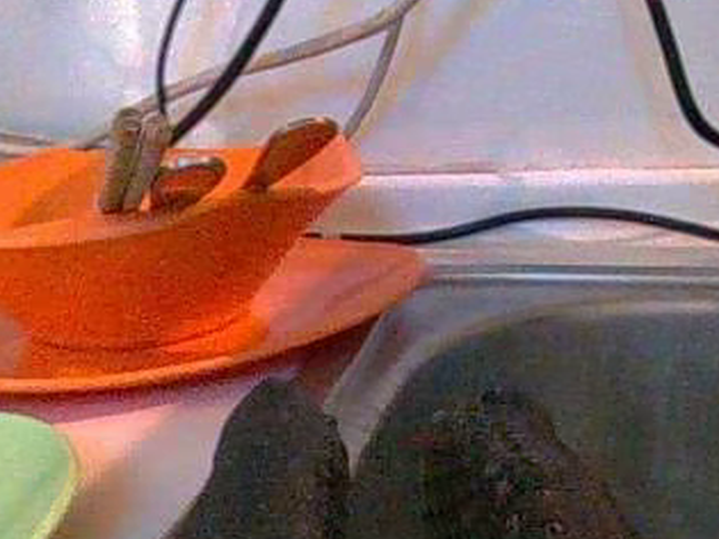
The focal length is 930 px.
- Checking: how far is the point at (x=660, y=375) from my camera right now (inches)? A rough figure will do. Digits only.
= 16
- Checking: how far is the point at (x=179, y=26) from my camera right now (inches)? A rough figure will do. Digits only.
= 20
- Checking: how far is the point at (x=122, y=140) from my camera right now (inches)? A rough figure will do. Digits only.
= 9
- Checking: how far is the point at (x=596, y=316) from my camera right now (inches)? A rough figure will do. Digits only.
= 16
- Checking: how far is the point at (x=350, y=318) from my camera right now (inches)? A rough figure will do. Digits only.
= 13
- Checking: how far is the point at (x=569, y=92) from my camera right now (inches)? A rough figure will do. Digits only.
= 19
